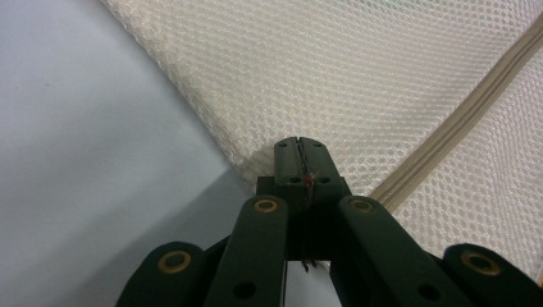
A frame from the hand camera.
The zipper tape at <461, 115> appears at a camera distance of 14.5 centimeters.
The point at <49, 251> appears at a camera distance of 8.5 centimeters.
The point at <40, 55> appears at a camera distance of 10.0 centimeters.
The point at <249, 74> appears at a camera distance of 11.8 centimeters.
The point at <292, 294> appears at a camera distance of 9.8 centimeters.
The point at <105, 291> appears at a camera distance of 8.6 centimeters.
